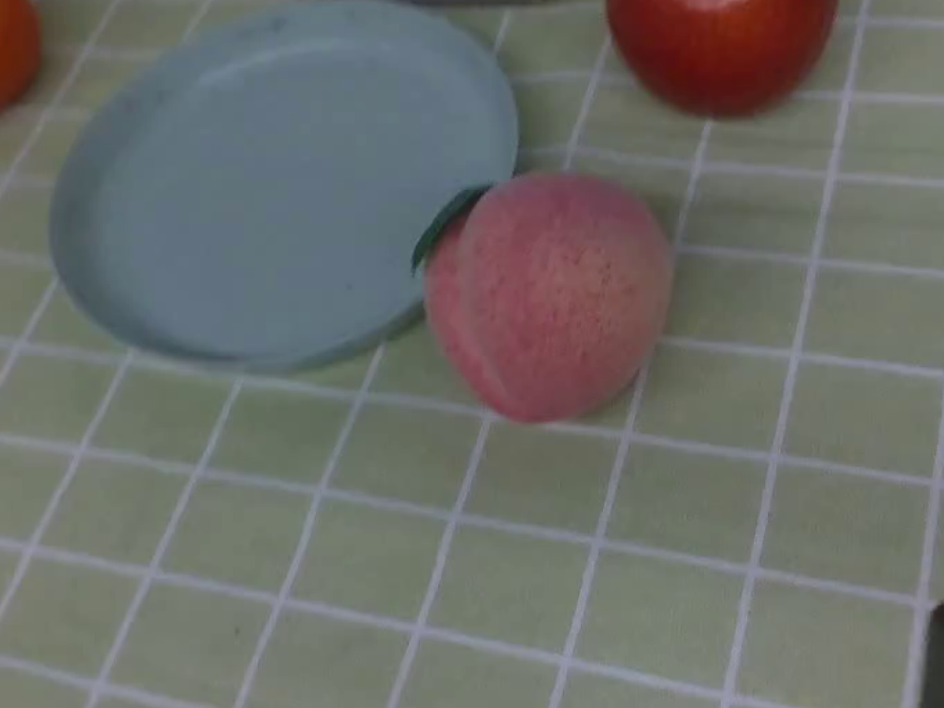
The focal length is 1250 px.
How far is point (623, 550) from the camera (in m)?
0.388
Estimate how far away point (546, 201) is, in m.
0.371
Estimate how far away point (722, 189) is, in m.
0.455
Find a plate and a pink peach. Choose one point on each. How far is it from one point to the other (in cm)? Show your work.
Plate: pixel (262, 175), depth ≈ 49.9 cm
Pink peach: pixel (552, 254), depth ≈ 36.3 cm
Difference across the image ≈ 12.0 cm
Depth difference = 49.9 - 36.3 = 13.6 cm
Distance = sqrt(difference across the image^2 + depth difference^2) = sqrt(12.0^2 + 13.6^2) = 18.1 cm
